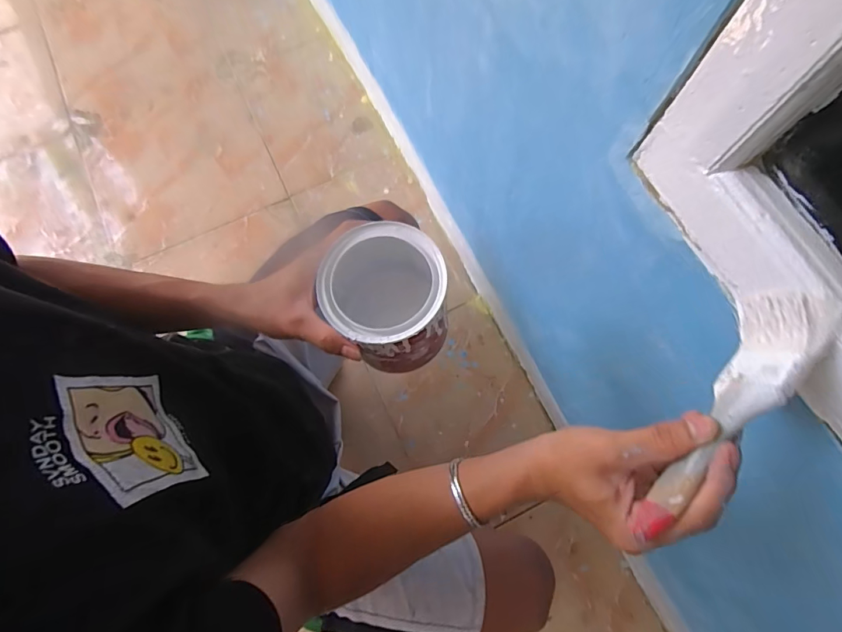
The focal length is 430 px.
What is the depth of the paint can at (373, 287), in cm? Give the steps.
Opposite edges: (384, 221), (384, 372)
True size ≈ 14.0 cm
Size in pixels = 372 − 221 = 151 px
Depth = focal length × true size / size in pixels = 430 × 14.0 / 151 = 39.9 cm
